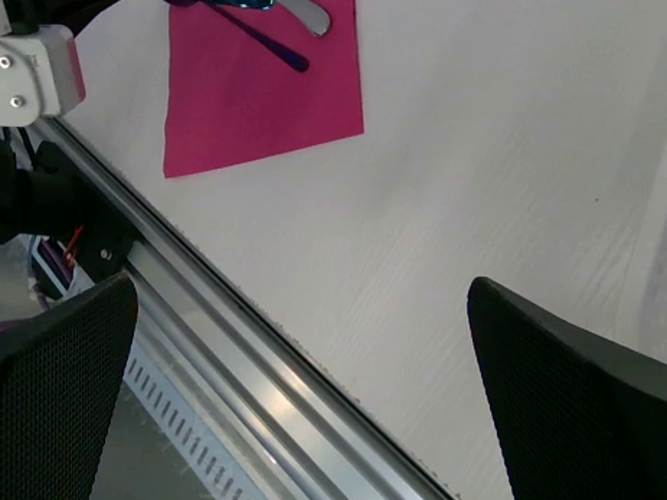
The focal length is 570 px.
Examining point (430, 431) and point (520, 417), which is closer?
point (520, 417)

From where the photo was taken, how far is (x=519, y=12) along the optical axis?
1.133 feet

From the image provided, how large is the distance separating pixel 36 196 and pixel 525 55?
1.404 feet

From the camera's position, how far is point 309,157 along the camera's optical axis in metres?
0.42

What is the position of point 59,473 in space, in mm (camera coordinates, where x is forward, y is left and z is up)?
(105, 51, -42)

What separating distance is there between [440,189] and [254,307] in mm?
173

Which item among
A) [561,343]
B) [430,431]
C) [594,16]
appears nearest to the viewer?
[561,343]

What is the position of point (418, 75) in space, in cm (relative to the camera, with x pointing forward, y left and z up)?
(37.9, -5.7, 11.8)

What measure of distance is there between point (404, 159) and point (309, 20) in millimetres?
142

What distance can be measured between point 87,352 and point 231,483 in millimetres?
362

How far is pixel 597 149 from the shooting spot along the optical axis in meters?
0.32

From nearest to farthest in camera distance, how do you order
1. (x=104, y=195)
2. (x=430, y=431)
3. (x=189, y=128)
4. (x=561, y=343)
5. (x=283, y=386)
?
(x=561, y=343)
(x=430, y=431)
(x=283, y=386)
(x=189, y=128)
(x=104, y=195)

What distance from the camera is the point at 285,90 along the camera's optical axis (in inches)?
17.25

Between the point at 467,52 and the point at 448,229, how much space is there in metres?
0.12

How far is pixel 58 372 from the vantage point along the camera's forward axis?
102 millimetres

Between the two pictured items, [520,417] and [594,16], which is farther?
[594,16]

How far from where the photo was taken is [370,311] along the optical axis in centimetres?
38.7

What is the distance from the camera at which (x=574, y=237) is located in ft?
1.06

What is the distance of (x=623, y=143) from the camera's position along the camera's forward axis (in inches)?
12.26

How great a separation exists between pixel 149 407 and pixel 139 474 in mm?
60

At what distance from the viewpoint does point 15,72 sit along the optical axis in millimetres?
256

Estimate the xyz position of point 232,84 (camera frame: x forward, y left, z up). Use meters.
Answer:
(0.470, 0.086, 0.141)

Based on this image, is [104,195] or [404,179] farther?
[104,195]
